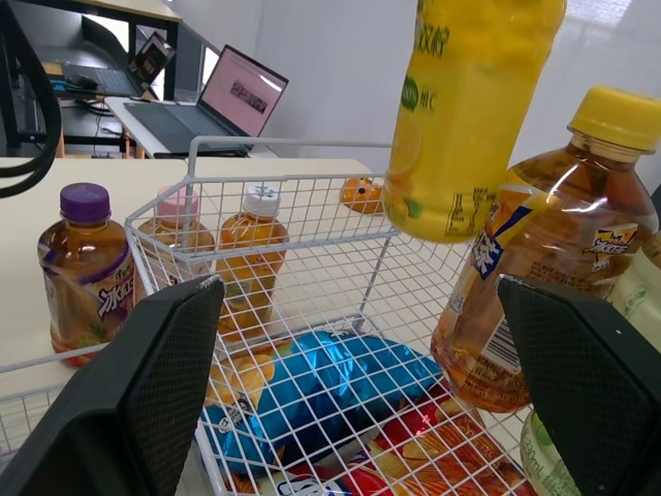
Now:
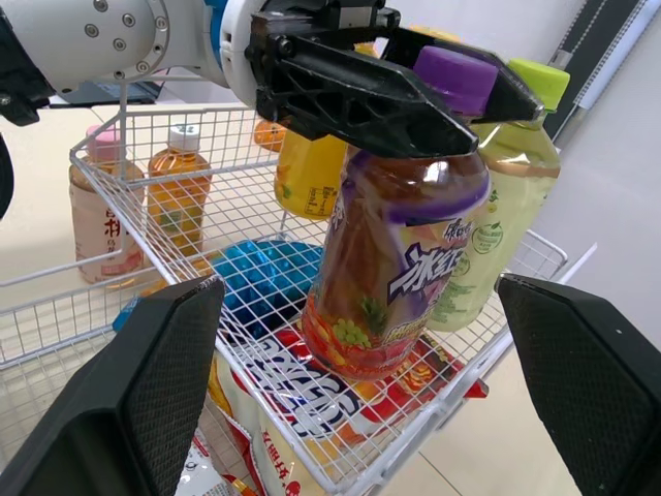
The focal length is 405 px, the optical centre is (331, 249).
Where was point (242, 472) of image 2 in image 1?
out of view
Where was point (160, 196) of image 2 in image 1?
[227, 268]
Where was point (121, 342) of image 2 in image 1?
on the gripper
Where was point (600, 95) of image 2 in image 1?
out of view
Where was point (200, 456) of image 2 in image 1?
out of view
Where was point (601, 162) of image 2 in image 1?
out of view
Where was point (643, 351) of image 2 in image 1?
on the gripper
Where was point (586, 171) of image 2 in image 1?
out of view
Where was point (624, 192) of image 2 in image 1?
out of view
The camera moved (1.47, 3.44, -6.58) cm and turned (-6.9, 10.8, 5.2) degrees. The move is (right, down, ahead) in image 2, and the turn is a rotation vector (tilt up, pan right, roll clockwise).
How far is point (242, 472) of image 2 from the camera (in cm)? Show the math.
In image 1: out of view, so can't triangulate
Depth ~ 28.7 cm
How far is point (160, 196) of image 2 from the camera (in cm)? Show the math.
In image 1: (227, 268)
Lens distortion: small
With the camera's turn undone = (227, 268) rotated by (6.9, -10.8, -5.2) degrees = (140, 232)
Disparity in y = 232 - 196 = 36 px
Pixels from centre = 232 - 249 = -17 px
Depth = (focal length * move down - pixels from centre * move ahead) / disparity = (405 * 3.44 - (-17) * (-6.58)) / 36 = (1393.2 - 111.86) / 36 = 1281.34 / 36 = 35.6 cm
